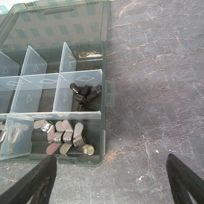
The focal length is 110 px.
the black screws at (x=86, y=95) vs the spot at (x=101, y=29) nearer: black screws at (x=86, y=95)
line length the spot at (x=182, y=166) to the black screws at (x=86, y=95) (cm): 17.9
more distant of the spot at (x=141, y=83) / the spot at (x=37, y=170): spot at (x=141, y=83)
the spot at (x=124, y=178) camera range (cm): 18.4
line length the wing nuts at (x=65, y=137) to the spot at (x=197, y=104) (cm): 23.8
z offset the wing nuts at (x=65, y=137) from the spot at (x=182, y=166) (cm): 12.8
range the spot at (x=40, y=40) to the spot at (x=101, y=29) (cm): 17.0
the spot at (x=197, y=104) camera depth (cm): 19.1
